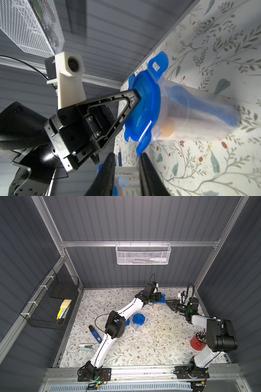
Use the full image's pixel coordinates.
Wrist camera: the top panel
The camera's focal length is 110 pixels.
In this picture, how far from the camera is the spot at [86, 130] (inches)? Depth: 5.5 in.
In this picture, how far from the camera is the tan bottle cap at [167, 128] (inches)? Depth: 4.8 in.
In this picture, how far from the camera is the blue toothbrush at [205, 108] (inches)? Depth: 5.6 in.
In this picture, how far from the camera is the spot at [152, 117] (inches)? Depth: 4.2 in.
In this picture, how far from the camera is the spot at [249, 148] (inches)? Depth: 5.9 in.
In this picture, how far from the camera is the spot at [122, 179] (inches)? Depth: 11.1 in.
